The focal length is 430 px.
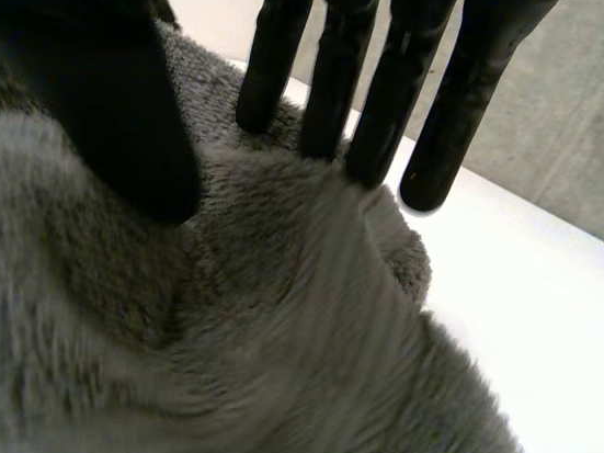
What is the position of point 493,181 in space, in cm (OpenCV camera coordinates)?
(25.5, -6.0, 58.2)

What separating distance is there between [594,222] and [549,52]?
0.21 metres

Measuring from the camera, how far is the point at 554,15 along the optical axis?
510 mm

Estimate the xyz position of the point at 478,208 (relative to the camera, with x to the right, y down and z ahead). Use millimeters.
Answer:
(187, -19, 464)

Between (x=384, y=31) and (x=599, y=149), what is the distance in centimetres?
35.1

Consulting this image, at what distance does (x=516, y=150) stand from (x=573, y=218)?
106 mm

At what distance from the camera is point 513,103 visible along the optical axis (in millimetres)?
554

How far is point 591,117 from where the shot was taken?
0.50m

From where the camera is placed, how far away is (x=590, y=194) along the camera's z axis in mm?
506

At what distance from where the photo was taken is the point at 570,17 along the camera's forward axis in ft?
1.64

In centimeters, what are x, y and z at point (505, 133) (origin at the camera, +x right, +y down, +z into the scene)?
(26.4, -12.1, 56.4)

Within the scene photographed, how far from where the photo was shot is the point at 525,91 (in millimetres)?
542

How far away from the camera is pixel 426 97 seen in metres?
0.64

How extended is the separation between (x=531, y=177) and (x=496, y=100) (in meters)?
0.11

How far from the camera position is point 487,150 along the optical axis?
1.914 ft

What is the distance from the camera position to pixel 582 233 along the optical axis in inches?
19.46
